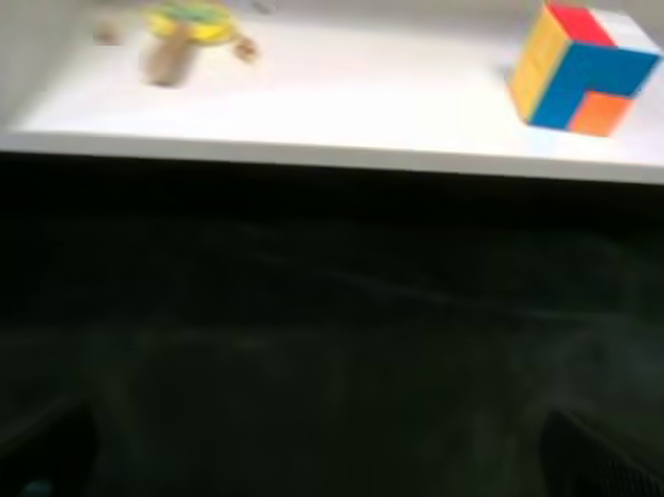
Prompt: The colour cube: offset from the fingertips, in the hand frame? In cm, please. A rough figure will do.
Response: right: 13 centimetres, then up: 6 centimetres, then forward: 17 centimetres

